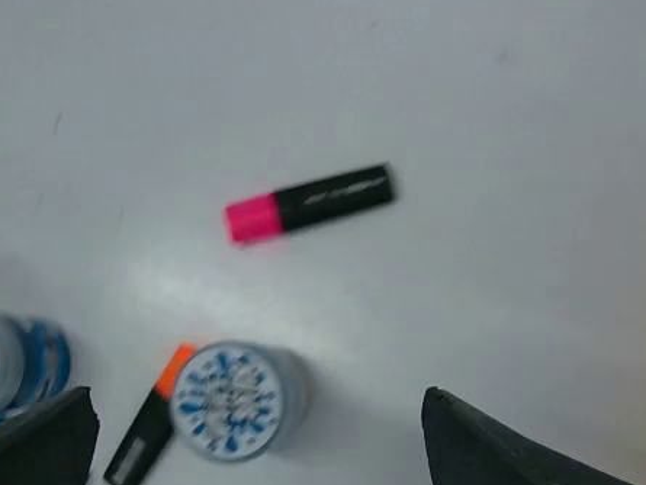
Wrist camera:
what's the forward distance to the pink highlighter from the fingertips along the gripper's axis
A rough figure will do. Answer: 200 millimeters.
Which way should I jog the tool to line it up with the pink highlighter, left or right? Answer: Right.
